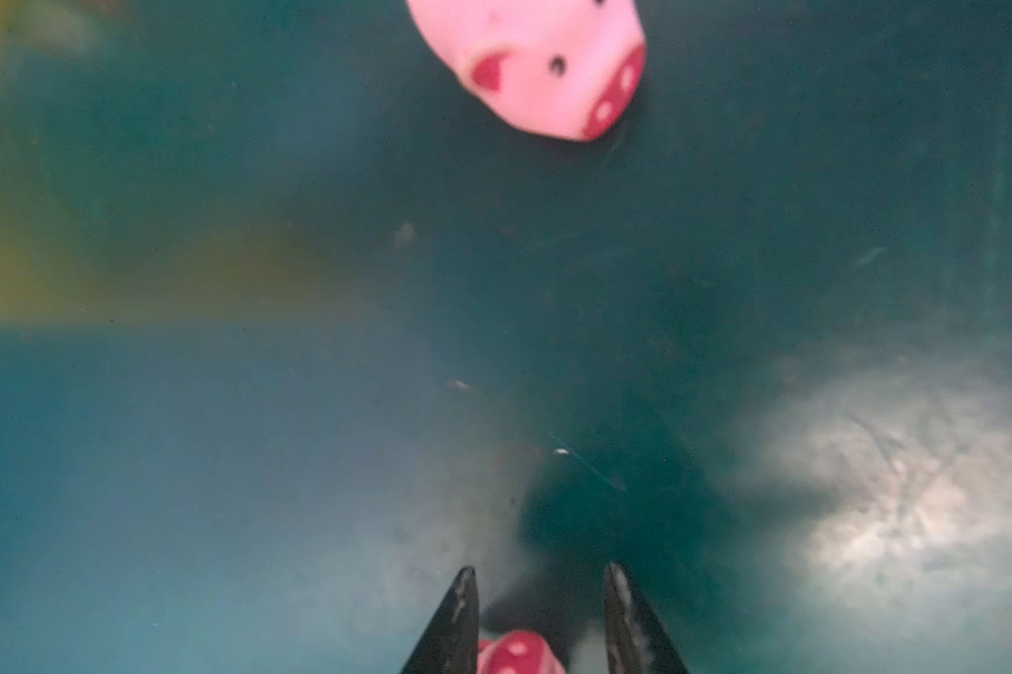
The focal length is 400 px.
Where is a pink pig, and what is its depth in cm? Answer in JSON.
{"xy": [535, 32], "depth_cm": 6.4}
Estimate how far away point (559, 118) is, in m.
0.075
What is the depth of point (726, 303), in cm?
8.2
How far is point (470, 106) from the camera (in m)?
0.095
